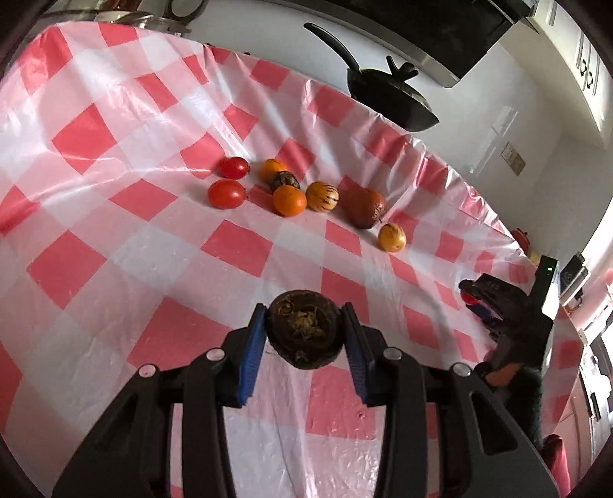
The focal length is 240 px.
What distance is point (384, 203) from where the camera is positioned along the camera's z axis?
0.35m

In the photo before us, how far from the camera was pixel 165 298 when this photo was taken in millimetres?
138

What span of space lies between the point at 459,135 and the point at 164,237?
115.3 centimetres

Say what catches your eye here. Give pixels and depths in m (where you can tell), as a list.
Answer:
- brown-red fruit [363, 207]: 0.344 m
- smaller orange [272, 168]: 0.319 m
- dark fruit [305, 330]: 0.098 m
- striped melon [322, 196]: 0.319 m
- red-and-white checked cloth [96, 214]
- yellow speckled fruit [391, 237]: 0.340 m

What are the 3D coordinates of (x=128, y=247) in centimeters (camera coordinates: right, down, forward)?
(-13.9, -0.4, 14.8)

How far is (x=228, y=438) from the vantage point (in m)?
0.09

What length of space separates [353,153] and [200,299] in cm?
31.2

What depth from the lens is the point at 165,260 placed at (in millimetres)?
159

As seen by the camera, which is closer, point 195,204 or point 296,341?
point 296,341

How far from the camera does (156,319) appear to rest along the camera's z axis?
124 mm

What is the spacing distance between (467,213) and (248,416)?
1.505 feet

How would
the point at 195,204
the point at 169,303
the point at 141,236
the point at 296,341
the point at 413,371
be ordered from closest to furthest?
the point at 413,371, the point at 296,341, the point at 169,303, the point at 141,236, the point at 195,204

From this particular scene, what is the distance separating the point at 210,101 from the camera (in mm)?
261

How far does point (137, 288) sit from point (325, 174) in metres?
0.32

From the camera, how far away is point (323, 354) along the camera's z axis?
9.7cm

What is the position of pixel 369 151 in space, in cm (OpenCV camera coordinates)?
(10.2, -15.9, 34.2)

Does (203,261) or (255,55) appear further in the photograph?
(255,55)

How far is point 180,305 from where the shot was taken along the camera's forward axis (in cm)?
14.1
